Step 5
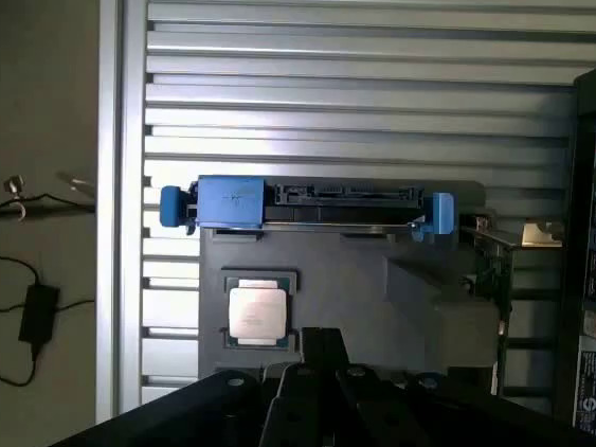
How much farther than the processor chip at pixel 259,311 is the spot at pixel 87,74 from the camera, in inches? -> 34.0 inches
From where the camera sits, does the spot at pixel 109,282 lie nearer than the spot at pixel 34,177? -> yes
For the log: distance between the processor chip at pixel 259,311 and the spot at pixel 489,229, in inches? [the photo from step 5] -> 6.5 inches
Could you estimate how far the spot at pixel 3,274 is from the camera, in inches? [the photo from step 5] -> 46.5 inches
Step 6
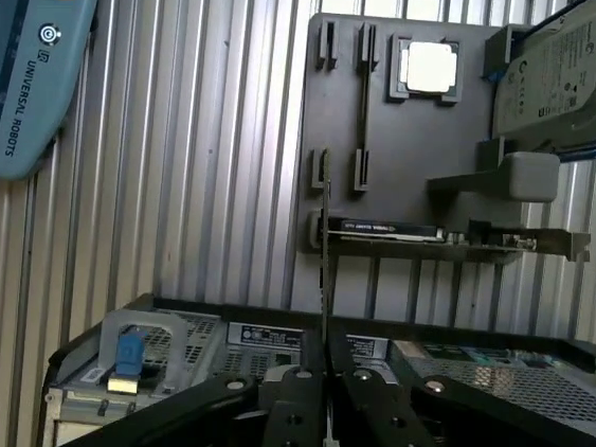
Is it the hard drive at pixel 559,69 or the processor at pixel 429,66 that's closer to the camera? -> the hard drive
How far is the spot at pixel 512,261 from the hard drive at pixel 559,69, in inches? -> 7.0 inches
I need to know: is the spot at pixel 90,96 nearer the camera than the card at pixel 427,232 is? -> no
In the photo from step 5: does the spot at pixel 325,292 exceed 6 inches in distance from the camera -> yes
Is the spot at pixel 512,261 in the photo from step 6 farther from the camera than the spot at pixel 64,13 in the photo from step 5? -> no
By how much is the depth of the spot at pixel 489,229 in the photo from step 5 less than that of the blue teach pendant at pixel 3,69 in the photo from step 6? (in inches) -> 2.7 inches
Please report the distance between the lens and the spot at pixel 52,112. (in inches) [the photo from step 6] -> 13.0 inches
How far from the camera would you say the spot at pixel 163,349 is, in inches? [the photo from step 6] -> 10.7 inches
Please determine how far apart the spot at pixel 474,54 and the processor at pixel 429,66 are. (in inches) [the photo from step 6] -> 2.0 inches
